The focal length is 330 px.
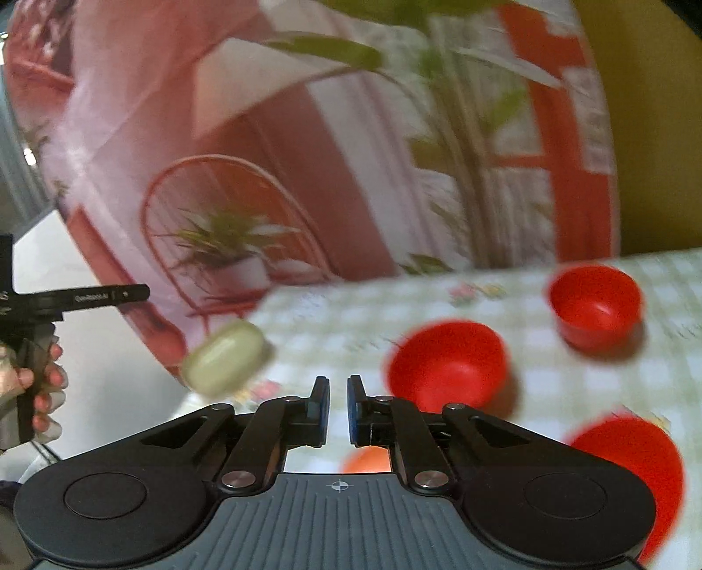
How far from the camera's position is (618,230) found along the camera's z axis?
372 mm

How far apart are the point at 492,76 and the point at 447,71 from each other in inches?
2.36

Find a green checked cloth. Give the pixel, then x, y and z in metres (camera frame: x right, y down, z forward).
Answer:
(329,315), at (-0.027, 0.011, 0.536)

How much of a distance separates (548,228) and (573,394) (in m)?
0.288

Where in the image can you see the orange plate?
(367,463)

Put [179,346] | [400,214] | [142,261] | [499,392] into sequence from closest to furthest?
[499,392] → [400,214] → [142,261] → [179,346]

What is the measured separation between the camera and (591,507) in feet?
0.126

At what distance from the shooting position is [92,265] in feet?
2.568

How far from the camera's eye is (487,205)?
0.454 meters

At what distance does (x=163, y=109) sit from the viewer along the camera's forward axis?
0.436 meters

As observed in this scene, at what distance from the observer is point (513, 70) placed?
299 millimetres

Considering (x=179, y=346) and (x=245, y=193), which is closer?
(x=245, y=193)

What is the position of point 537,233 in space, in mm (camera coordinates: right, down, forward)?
(303, -120, 445)

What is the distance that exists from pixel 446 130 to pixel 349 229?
0.246 metres

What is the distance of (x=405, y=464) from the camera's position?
2.40 inches

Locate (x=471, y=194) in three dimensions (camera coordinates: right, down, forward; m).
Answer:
(0.192, -0.174, 0.452)

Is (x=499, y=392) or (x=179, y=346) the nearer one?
(x=499, y=392)

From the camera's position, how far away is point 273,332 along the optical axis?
1.836 ft

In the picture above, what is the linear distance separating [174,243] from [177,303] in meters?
0.211
